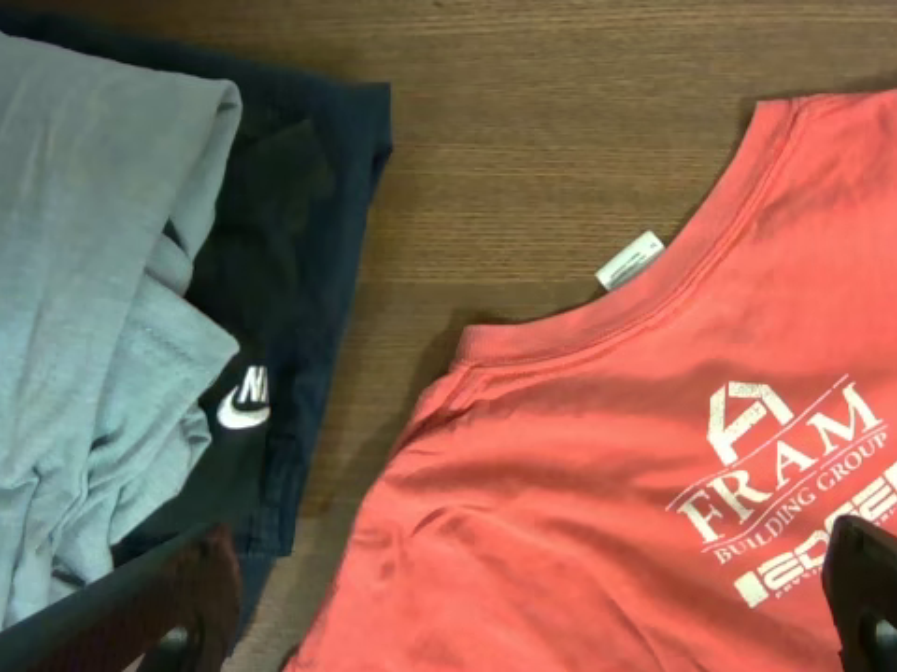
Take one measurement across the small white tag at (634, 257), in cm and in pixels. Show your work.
Actual size ≈ 3.4 cm
Endpoints: (601, 284), (658, 239)
Apparent size = sqrt((658 - 601)^2 + (284 - 239)^2) = 73 px
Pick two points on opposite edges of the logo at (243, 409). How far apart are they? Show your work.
Actual size ≈ 1.9 cm
Endpoints: (243, 379), (243, 428)
Apparent size = 428 - 379 = 49 px
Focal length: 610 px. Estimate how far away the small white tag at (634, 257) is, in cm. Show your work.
Depth = focal length * actual size / apparent size = 610 * 3.4 / 73 = 28.4 cm
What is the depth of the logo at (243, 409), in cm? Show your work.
Depth = focal length * actual size / apparent size = 610 * 1.9 / 49 = 23.7 cm
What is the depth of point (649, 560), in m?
0.276
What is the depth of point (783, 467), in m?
0.279
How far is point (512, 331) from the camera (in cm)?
27.9
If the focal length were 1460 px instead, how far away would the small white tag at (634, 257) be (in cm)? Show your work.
Depth = focal length * actual size / apparent size = 1460 * 3.4 / 73 = 68.0 cm
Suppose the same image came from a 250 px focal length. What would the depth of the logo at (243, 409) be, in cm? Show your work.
Depth = focal length * actual size / apparent size = 250 * 1.9 / 49 = 9.7 cm
